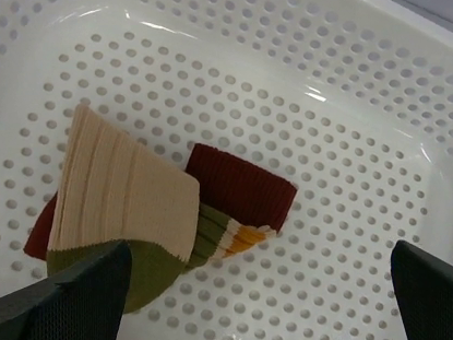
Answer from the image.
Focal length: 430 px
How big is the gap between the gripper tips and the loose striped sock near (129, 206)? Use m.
0.113 m

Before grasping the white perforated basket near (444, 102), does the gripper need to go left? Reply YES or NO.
NO

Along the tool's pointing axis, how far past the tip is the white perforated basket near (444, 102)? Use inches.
5.4 in

